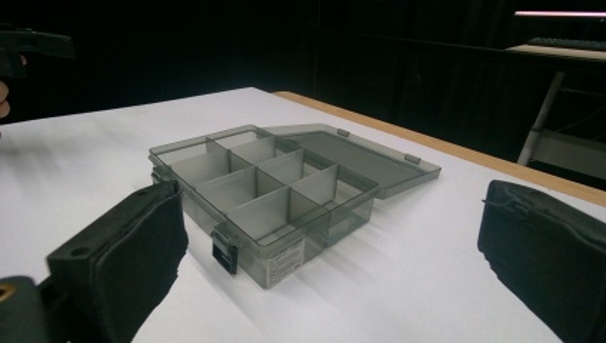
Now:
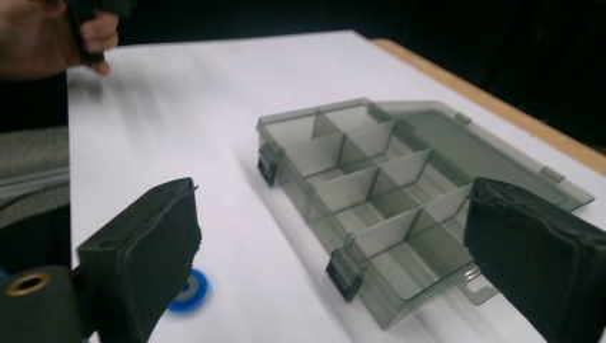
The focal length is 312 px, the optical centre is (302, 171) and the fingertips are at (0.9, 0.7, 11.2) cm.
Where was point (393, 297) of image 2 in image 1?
[256, 247]
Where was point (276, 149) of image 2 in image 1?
[164, 167]
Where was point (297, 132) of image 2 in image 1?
[189, 157]
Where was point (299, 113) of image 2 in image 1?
[189, 142]
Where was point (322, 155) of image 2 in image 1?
[212, 169]
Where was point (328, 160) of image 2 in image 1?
[219, 175]
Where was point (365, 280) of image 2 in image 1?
[240, 248]
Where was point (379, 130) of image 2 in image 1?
[262, 145]
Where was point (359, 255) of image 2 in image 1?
[231, 227]
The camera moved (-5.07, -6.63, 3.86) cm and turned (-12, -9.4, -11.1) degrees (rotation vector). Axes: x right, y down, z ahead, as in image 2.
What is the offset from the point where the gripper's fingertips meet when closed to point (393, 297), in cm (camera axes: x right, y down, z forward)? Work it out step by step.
Match in image 1: (256, 247)
Lens distortion: small
Corrected for the turn = (256, 247) rotated by (12, 9.4, 11.1) degrees = (301, 175)
Parallax in y = 175 - 297 = -122 px
Pixels from centre = 175 - 171 = 4 px
Depth = (focal length · move down - pixels from centre · move ahead) / parallax = (312 · (-6.63) - 4 · 3.86) / (-122) = (-2068.56 - 15.44) / (-122) = -2084 / (-122) = 17.1 cm
Right of the camera = (x - centre x) · depth / focal length = (393 - 302) · 17.1 / 312 = 5.0 cm
Down from the camera = (y - centre y) · depth / focal length = (297 - 171) · 17.1 / 312 = 6.9 cm
From the fingertips = (right, down, depth) - fingertips = (5.0, 6.9, 17.1) - (0.9, 0.7, 11.2) = (4.1, 6.2, 5.9) cm
Would closing now pinch that exact spot? no
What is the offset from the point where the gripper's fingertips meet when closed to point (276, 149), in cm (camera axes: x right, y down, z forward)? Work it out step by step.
Match in image 1: (164, 167)
Lens distortion: small
Corrected for the turn = (164, 167) rotated by (12, 9.4, 11.1) degrees = (227, 81)
Parallax in y = 81 - 149 = -68 px
Pixels from centre = 81 - 171 = -90 px
Depth = (focal length · move down - pixels from centre · move ahead) / parallax = (312 · (-6.63) - (-90) · 3.86) / (-68) = (-2068.56 - (-347.4)) / (-68) = -1721.16 / (-68) = 25.3 cm
Right of the camera = (x - centre x) · depth / focal length = (276 - 302) · 25.3 / 312 = -2.1 cm
Down from the camera = (y - centre y) · depth / focal length = (149 - 171) · 25.3 / 312 = -1.8 cm
From the fingertips = (right, down, depth) - fingertips = (-2.1, -1.8, 25.3) - (0.9, 0.7, 11.2) = (-3.0, -2.5, 14.1) cm
Would closing now pinch that exact spot? no
